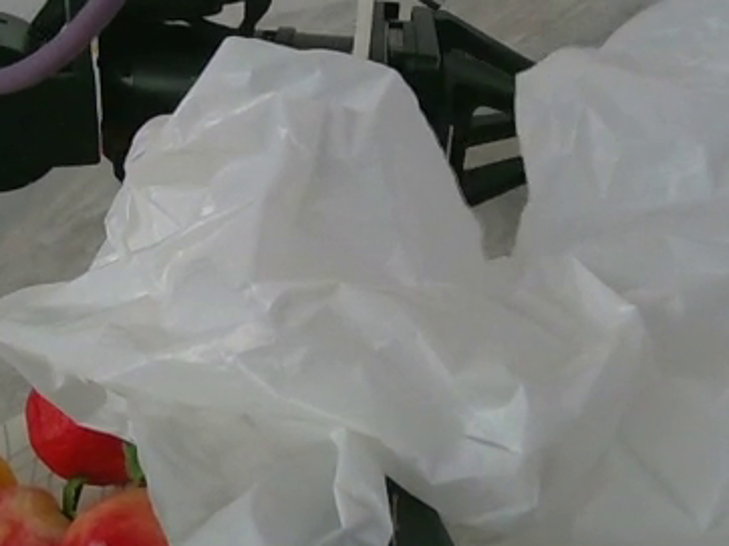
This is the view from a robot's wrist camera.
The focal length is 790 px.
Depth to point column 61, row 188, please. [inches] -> About 29.5 in
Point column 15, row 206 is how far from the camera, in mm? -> About 775 mm
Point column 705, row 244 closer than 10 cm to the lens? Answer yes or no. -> No
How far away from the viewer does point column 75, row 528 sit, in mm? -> About 304 mm
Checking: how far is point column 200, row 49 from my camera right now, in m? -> About 0.304 m
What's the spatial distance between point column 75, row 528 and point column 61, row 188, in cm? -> About 51.3 cm
